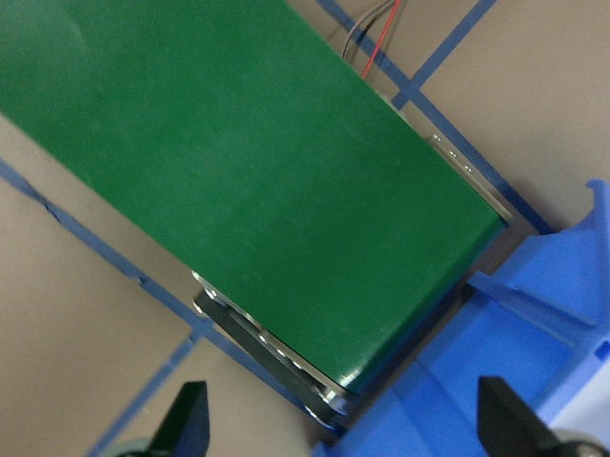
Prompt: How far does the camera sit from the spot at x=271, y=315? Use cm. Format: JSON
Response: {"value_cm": 27.0}

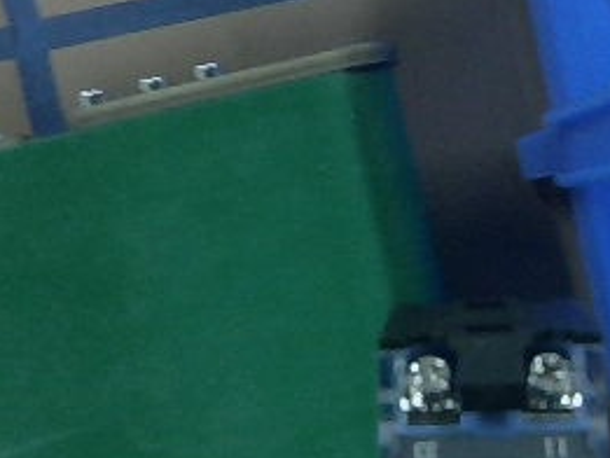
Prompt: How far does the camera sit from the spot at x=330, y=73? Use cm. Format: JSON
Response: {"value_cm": 26.5}

